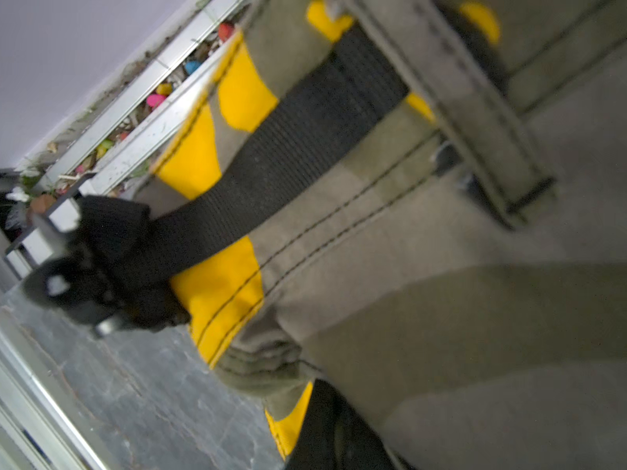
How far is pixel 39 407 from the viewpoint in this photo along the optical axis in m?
0.18

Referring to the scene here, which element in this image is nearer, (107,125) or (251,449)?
(251,449)

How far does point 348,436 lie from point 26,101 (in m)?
0.22

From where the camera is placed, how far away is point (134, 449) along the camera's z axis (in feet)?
0.55

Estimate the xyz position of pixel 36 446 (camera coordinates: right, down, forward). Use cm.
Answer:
(-18.0, 12.9, 18.8)

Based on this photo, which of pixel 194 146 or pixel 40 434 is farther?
pixel 40 434

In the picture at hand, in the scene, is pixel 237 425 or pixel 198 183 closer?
pixel 198 183

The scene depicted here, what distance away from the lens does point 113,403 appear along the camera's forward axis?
161 mm

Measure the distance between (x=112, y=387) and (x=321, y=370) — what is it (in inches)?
5.93

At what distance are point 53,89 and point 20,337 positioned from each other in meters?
0.13

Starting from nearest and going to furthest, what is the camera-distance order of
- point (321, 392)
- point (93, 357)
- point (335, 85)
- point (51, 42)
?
point (335, 85) → point (321, 392) → point (51, 42) → point (93, 357)

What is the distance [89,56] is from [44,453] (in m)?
0.23

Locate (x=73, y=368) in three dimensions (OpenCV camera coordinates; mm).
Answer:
(-137, 72, 162)

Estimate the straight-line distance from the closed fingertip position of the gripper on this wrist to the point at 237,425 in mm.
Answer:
77

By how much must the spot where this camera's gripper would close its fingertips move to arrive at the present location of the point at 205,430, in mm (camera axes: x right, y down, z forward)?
(-63, 49, 53)

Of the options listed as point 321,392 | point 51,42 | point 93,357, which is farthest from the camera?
point 93,357

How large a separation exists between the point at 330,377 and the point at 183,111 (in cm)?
12.4

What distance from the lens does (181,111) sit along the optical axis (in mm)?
127

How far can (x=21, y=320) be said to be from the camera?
0.16 meters

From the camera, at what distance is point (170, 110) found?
5.09 inches

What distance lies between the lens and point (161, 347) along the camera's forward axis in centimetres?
14.1

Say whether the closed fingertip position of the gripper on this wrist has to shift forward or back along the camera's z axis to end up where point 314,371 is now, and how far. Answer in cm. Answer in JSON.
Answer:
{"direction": "back", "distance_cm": 2.0}

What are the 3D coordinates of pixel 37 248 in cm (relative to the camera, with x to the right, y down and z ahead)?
(-16.4, 0.8, 17.1)

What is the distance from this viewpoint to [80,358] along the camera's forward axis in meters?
0.16

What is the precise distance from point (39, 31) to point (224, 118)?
137mm

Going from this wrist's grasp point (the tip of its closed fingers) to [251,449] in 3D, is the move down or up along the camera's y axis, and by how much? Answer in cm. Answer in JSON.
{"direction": "down", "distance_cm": 5.5}

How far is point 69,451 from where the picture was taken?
0.594 ft
